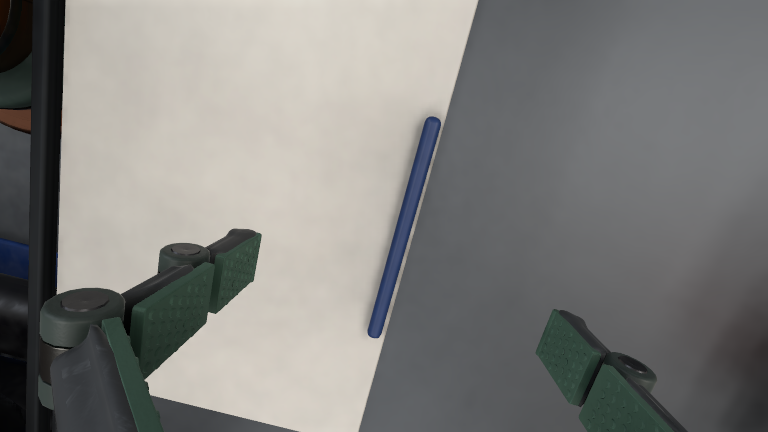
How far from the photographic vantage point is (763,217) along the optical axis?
0.261 metres

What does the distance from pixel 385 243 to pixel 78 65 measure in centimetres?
26.0

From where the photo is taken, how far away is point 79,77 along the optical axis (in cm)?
25.9

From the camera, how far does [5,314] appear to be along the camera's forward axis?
2.445 ft

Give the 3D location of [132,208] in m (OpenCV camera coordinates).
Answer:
(-0.199, -0.006, 0.280)

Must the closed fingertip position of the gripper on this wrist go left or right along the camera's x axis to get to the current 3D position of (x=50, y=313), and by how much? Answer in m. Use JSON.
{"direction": "left", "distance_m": 0.084}

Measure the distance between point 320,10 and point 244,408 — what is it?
0.333m

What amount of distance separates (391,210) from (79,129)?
9.61 inches

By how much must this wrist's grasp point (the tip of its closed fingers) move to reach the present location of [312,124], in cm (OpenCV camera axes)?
(-6.1, -10.4, 9.2)

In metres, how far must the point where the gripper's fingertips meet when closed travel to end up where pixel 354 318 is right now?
0.139

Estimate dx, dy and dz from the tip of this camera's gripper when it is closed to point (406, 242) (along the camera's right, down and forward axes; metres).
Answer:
(0.009, -0.017, 0.101)

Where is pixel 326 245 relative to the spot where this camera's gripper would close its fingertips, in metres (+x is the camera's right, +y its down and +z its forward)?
(-0.054, -0.013, 0.113)

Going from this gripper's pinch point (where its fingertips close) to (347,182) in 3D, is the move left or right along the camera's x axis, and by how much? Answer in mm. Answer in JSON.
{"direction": "left", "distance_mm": 36}

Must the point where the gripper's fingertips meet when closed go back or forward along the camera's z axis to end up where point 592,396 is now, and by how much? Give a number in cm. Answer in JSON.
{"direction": "back", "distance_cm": 4.0}

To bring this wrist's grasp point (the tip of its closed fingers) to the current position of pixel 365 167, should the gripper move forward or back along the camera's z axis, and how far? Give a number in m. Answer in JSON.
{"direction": "forward", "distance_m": 0.098}

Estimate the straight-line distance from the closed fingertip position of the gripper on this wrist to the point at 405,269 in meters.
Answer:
0.118

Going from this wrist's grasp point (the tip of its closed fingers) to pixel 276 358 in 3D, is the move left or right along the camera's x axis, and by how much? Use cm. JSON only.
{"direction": "left", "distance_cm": 10.1}

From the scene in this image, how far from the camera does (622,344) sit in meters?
0.290

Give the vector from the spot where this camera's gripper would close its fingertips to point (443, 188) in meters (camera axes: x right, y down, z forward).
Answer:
(0.037, -0.058, 0.101)

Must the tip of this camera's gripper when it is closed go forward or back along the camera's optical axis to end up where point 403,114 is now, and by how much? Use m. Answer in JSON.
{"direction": "forward", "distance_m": 0.088}
